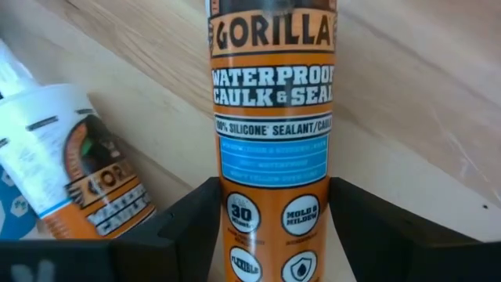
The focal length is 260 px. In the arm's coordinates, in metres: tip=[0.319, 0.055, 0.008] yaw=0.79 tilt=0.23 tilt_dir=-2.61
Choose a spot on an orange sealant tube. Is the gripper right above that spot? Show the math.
Orange sealant tube: at (272, 149)
Where the gripper would land: (275, 185)
Gap right in the image ≈ 0.001 m
Gap up in the image ≈ 0.023 m
Image right, in the arm's axes = (cos(yaw), sin(yaw)) = (cos(0.79), sin(0.79)) = (0.704, 0.710)
Image up, in the arm's axes = (-sin(yaw), cos(yaw)) = (-0.710, 0.704)
Move = gap right · image right + gap up · image up = 0.001 · (0.704, 0.710) + 0.023 · (-0.710, 0.704) = (-0.016, 0.017) m
New position = tip + move = (0.319, 0.055) + (-0.016, 0.017) = (0.303, 0.072) m
Distance to move = √((-0.016)² + 0.017²) = 0.023 m
Lined up (within 0.02 m)? 0.023 ≥ 0.02, so no
